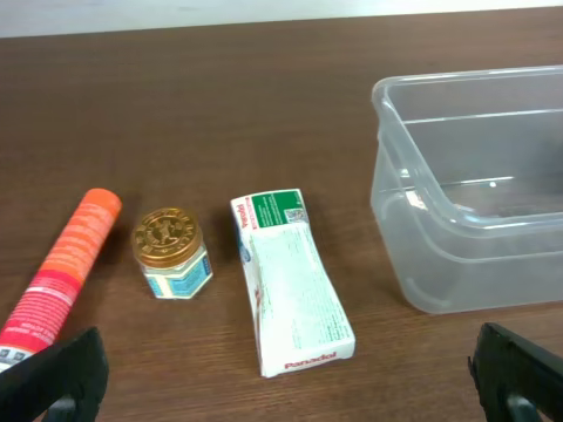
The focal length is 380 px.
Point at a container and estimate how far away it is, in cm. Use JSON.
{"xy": [504, 236], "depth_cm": 17.3}
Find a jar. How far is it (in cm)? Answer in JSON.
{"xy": [168, 236], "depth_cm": 22.3}
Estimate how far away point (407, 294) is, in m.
0.251
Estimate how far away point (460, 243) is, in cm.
18.4
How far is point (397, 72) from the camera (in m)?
0.462
